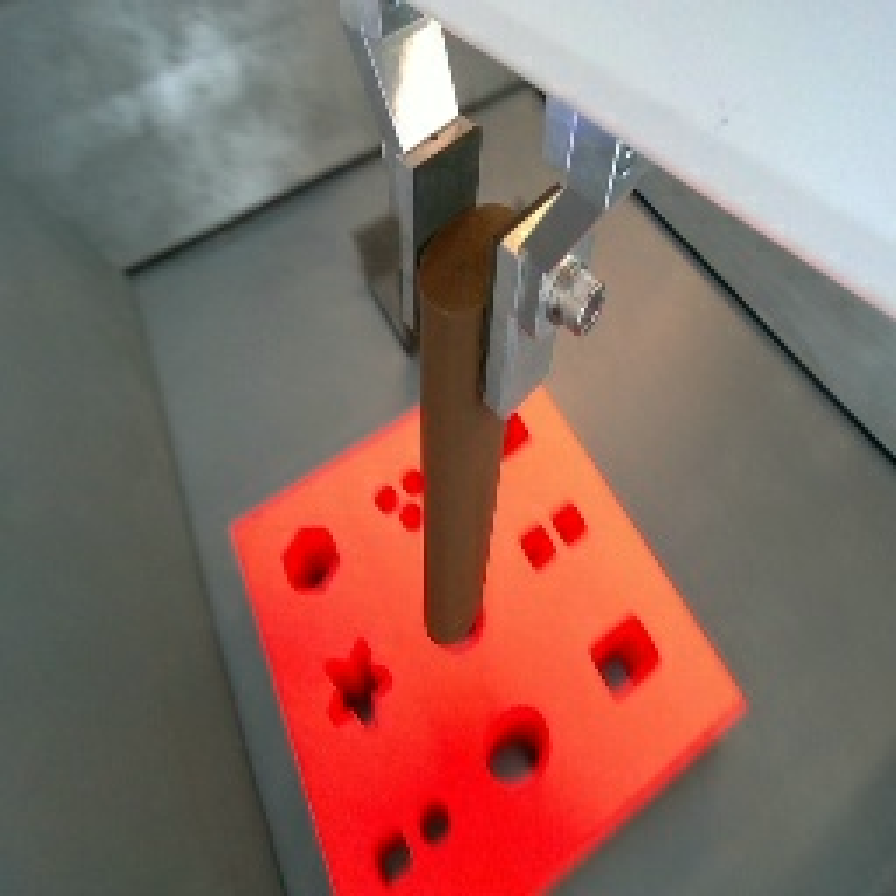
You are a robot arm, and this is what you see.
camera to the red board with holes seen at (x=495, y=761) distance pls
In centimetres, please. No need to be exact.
From the lens, the red board with holes seen at (x=495, y=761) is about 33 centimeters away.

